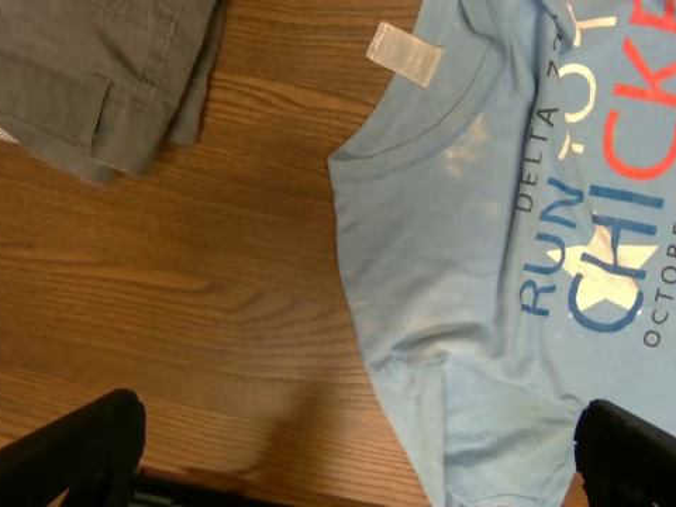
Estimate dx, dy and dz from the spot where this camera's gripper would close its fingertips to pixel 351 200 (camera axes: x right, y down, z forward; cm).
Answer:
(0.6, -7.4, 25.2)

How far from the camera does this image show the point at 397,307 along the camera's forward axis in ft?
1.192

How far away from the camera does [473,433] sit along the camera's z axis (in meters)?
0.385

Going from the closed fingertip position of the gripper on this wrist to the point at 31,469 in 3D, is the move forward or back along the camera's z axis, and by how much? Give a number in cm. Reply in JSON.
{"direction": "back", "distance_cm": 2.8}

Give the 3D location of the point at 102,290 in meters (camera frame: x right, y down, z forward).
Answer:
(-0.196, 0.031, 0.392)

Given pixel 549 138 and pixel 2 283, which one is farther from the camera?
pixel 2 283

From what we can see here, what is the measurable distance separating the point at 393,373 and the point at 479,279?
0.343 ft

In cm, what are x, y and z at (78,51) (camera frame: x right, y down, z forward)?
(-15.2, -11.9, 27.5)

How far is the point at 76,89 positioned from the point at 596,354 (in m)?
0.414

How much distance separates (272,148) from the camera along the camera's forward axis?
0.346 m

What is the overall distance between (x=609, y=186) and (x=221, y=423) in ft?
1.223

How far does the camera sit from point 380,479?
41.1cm

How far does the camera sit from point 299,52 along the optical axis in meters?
0.326

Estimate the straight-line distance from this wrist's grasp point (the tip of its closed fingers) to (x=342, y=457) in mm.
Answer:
347

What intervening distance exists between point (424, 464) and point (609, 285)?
212 millimetres

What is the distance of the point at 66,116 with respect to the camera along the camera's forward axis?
0.940 feet

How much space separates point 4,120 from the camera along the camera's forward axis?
30.3 centimetres

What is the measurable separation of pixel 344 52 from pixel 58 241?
0.275 metres

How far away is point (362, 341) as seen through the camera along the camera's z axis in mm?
374

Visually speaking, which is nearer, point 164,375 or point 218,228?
point 218,228

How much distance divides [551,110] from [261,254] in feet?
0.788

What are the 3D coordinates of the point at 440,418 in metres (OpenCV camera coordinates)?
(0.086, 0.139, 0.377)

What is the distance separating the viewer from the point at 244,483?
42.6 centimetres

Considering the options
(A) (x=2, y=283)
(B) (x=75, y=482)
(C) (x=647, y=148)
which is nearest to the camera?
(B) (x=75, y=482)

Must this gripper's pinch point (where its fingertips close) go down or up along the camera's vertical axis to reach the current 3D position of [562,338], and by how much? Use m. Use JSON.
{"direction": "down", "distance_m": 0.035}

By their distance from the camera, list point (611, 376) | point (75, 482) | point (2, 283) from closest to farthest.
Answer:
point (75, 482), point (611, 376), point (2, 283)

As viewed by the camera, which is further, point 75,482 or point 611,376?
point 611,376
